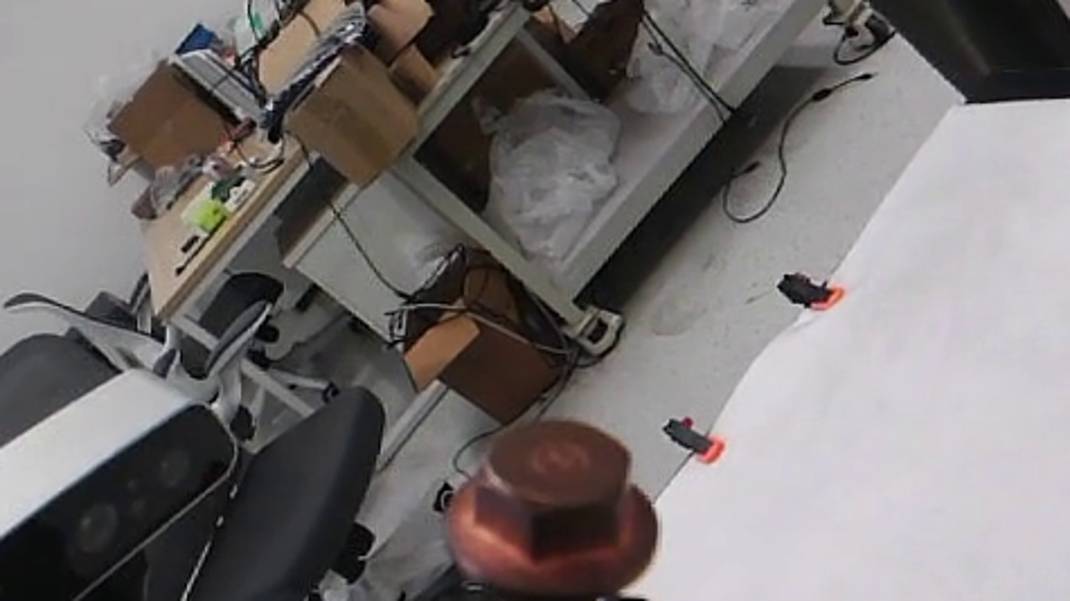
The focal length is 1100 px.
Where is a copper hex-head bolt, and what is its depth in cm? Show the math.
Position in the image: (553, 518)
Endpoints: (451, 508), (652, 508)
Span in the image = 652 − 451 = 201 px
True span ≈ 1.8 cm
Distance = focal length × true span / span in the image = 1100 × 1.8 / 201 = 9.9 cm
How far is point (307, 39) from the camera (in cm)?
306.0
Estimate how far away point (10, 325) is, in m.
3.68
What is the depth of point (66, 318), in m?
3.46
